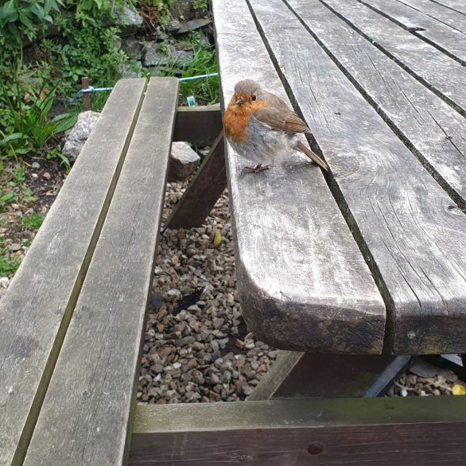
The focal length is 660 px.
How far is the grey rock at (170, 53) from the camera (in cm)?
511.3
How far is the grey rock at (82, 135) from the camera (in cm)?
407.4
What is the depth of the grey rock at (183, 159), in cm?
400.8
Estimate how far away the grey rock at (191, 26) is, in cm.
533.6
